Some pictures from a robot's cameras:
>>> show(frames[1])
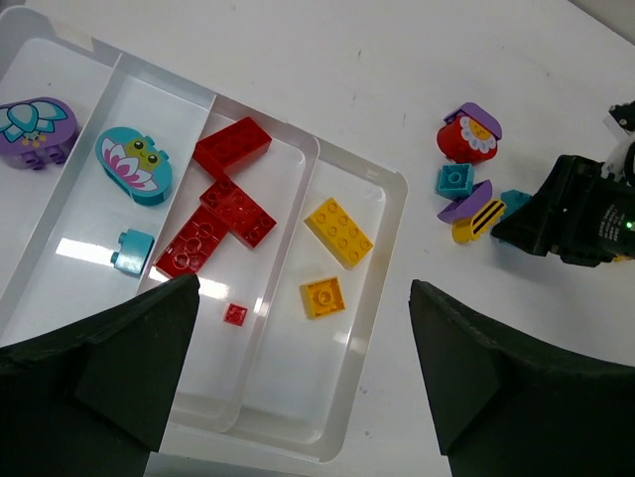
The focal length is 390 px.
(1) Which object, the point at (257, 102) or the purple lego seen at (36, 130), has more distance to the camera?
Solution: The point at (257, 102).
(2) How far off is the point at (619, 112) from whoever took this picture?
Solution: Around 0.358 m.
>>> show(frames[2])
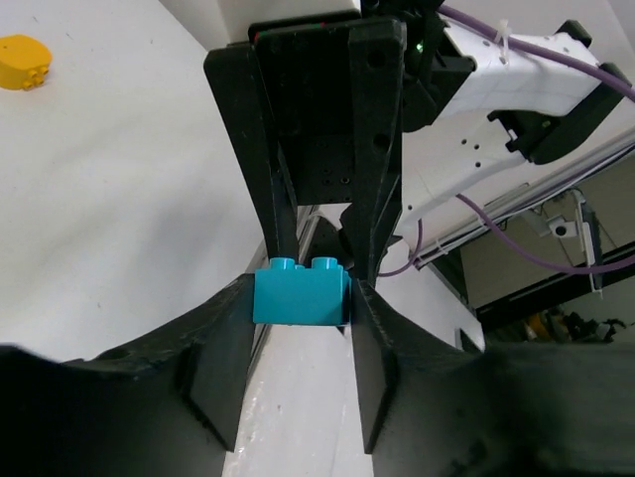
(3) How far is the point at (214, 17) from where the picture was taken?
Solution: Around 0.749 m.
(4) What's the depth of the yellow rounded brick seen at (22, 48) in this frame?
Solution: Around 0.407 m.
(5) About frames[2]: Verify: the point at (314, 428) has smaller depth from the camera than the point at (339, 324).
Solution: No.
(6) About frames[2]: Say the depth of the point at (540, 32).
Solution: Around 0.630 m.
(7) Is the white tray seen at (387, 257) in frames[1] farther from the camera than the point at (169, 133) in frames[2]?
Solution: No.
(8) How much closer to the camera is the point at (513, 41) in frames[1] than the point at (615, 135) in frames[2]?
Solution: 0.148 m.
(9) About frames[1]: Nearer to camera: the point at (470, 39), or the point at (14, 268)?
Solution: The point at (14, 268).
